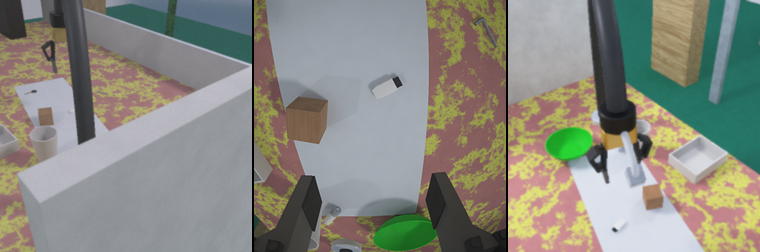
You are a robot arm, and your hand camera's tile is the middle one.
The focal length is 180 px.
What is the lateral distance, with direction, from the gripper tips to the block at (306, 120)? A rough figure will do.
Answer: Best guess: 8 cm left.
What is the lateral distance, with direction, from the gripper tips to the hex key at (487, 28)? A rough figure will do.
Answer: Best guess: 17 cm right.
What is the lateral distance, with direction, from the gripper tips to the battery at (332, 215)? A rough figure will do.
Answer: Best guess: 8 cm left.
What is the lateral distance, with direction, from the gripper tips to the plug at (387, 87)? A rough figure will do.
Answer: Best guess: 2 cm right.
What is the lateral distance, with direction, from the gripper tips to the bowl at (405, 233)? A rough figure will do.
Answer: Best guess: 10 cm right.
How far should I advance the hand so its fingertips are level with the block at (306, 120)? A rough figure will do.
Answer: That'd be 13 cm.
